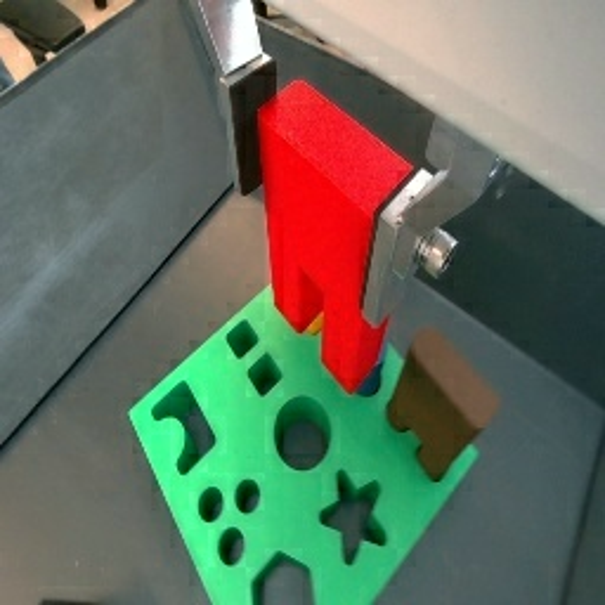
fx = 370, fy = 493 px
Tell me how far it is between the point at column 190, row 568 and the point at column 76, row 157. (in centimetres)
about 36.5 cm
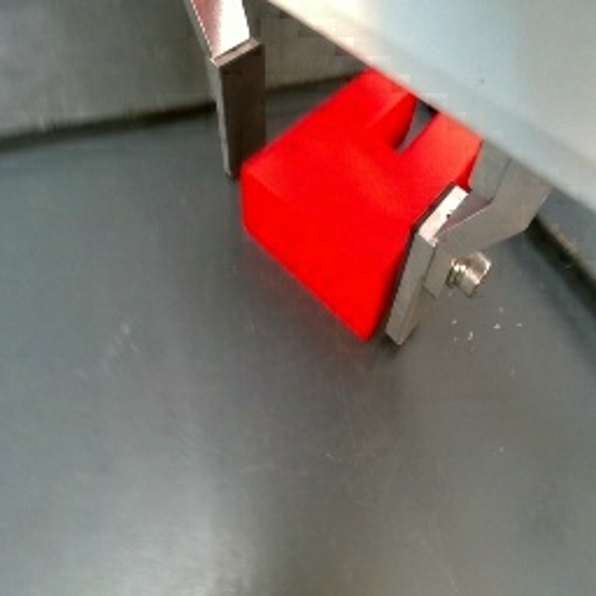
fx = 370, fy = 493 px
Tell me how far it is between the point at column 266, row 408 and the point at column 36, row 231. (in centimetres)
about 10.9 cm
